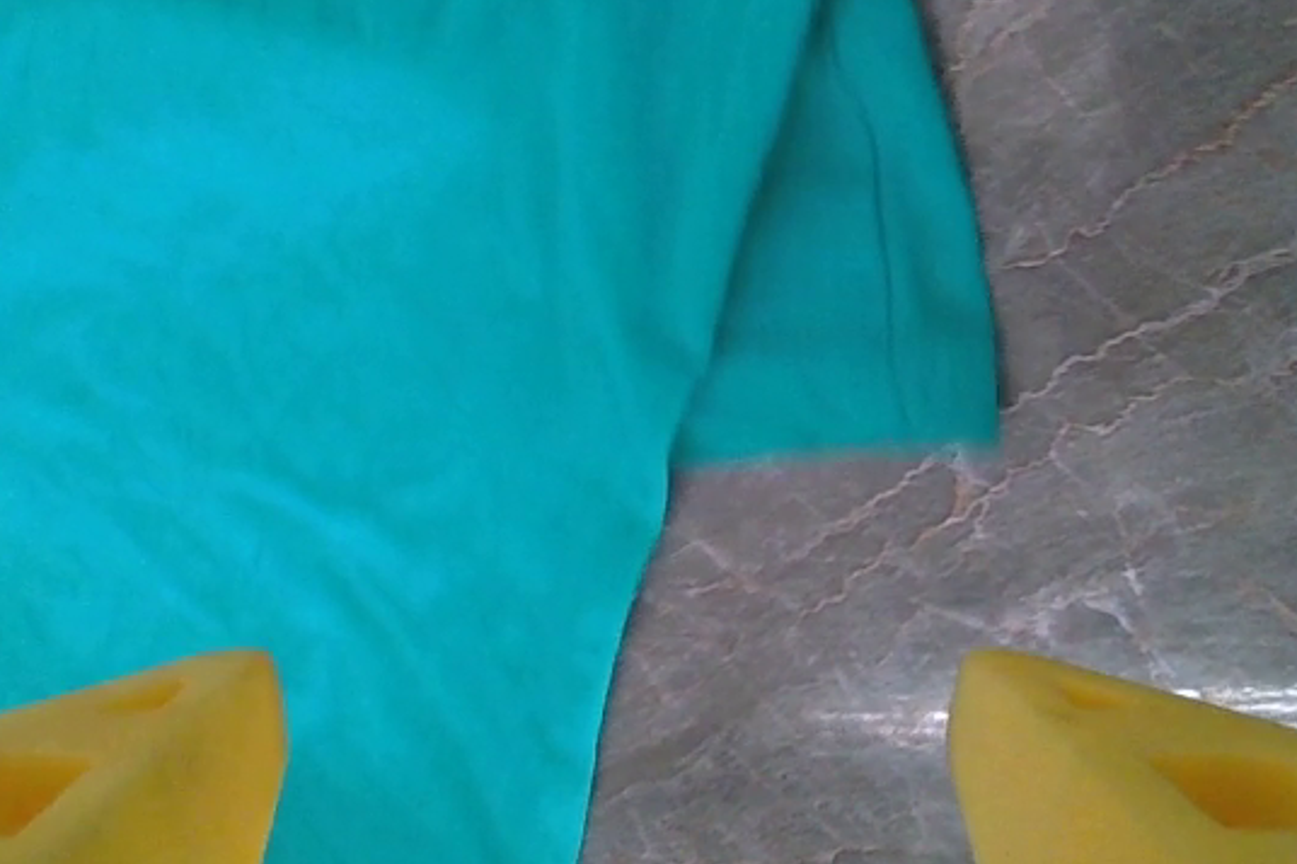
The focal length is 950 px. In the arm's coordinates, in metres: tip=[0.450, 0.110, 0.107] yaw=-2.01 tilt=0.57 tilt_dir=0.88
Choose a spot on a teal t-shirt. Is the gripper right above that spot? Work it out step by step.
Teal t-shirt: at (313, 371)
Spot straight below the gripper: (876, 412)
Gap right in the picture ≈ -0.134 m
Gap up in the picture ≈ -0.016 m (measured in the arm's xy plane; from this camera angle, the point appears above the landing spot)
Picture right, in the arm's axes = (cos(yaw), sin(yaw)) = (cos(-2.01), sin(-2.01)) = (-0.425, -0.905)
Picture up, in the arm's axes = (-sin(yaw), cos(yaw)) = (0.905, -0.425)
Move = gap right × picture right + gap up × picture up = -0.134 × (-0.425, -0.905) + (-0.016) × (0.905, -0.425) = (0.042, 0.128) m
Goal = tip + move = (0.450, 0.110) + (0.042, 0.128) = (0.492, 0.238) m
Length of the move = √(0.042² + 0.128²) = 0.135 m
Lined up (within 0.02 m)? 0.135 ≥ 0.02, so no
